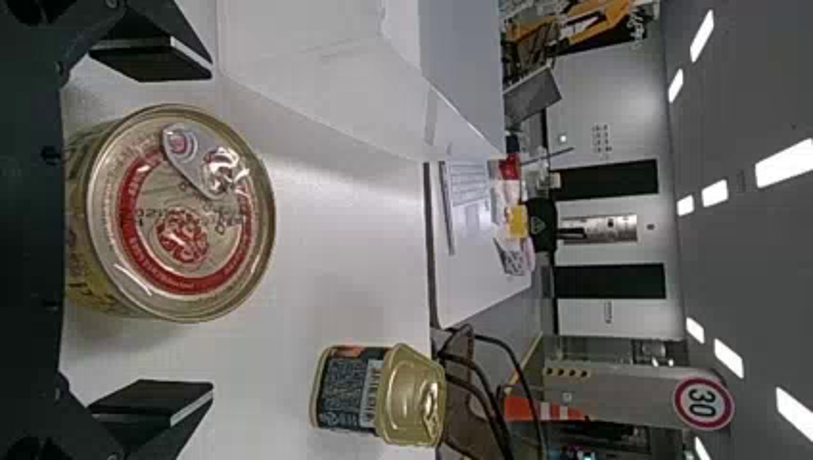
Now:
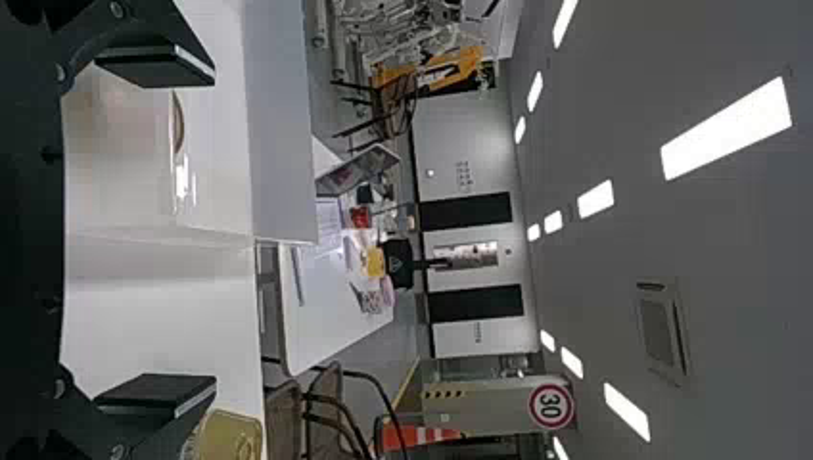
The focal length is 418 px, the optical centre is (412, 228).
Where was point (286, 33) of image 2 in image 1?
out of view
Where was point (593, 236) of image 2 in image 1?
[771, 209]
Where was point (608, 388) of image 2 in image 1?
[781, 393]
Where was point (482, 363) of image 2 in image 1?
[611, 346]
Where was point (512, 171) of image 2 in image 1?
[662, 136]
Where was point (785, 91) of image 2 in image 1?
out of view
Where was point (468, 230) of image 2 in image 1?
[604, 202]
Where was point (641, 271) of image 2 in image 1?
out of view
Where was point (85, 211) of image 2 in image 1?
[261, 44]
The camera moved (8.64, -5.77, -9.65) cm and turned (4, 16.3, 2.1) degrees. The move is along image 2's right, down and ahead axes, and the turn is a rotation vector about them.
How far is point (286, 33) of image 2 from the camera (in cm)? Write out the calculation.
Same point in image 1: out of view, so can't triangulate
Estimated depth ≈ 53.9 cm
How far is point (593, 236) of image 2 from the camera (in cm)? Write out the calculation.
Same point in image 1: (771, 209)
Lens distortion: small
Without the rotation = (771, 209) rotated by (-4, -16.3, -2.1) degrees = (601, 230)
Disparity in x = 601 - 593 = 8 px, too small to triangulate
Estimated depth ≈ 455.1 cm
